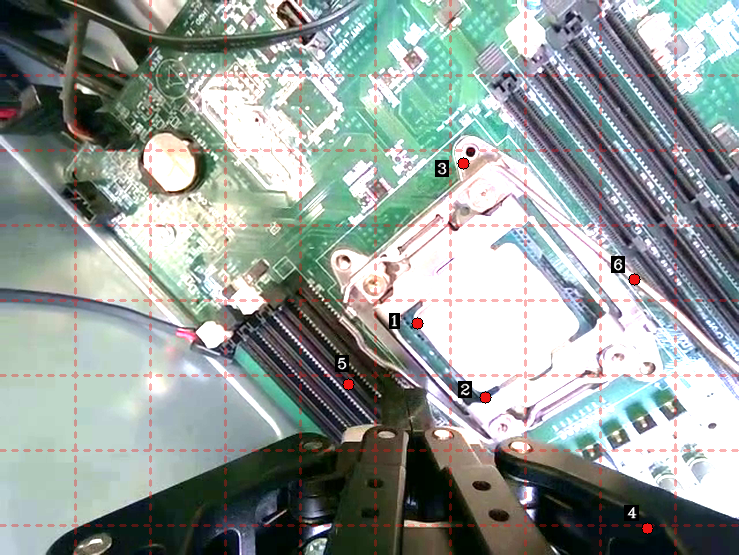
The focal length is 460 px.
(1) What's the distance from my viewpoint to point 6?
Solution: 0.145 metres
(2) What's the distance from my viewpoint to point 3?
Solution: 0.146 metres
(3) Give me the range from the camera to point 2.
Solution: 0.163 metres
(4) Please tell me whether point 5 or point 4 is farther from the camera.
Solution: point 5
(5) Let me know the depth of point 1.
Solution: 0.157 metres
